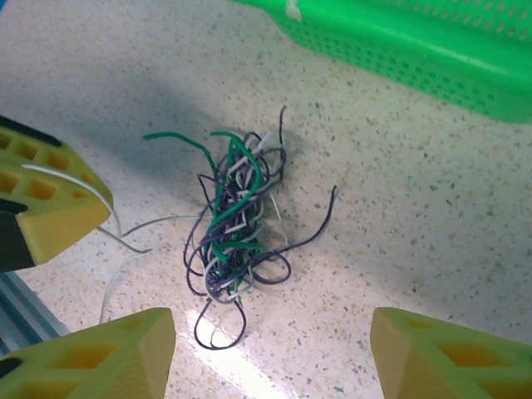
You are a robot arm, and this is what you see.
Prompt: What left/right and up/down correction puts the bright green basket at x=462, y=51 dead ahead of the jaws?
Response: right: 65 millimetres, up: 70 millimetres

Prompt: How far forward of the tool tip is the bright green basket, along the tool axis?
Response: 53 millimetres

